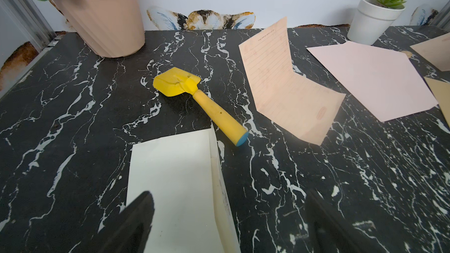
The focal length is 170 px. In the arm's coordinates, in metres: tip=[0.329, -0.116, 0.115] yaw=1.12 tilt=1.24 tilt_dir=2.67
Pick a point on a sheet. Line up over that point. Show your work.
Sheet: at (300, 104)
Spot straight below the gripper: (222, 233)
Gap right in the picture ≈ 0.130 m
Gap up in the picture ≈ 0.173 m
Picture right, in the arm's axes = (cos(yaw), sin(yaw)) = (cos(1.12), sin(1.12)) = (0.436, 0.900)
Picture up, in the arm's axes = (-sin(yaw), cos(yaw)) = (-0.900, 0.436)
Move = gap right * picture right + gap up * picture up = 0.130 * (0.436, 0.900) + 0.173 * (-0.900, 0.436) = (-0.099, 0.192) m
Goal = tip + move = (0.329, -0.116) + (-0.099, 0.192) = (0.230, 0.076) m
Length of the move = sqrt((-0.099)^2 + 0.192^2) = 0.216 m
Lined up to begin with (within 0.02 m)? 0.216 >= 0.02, so no
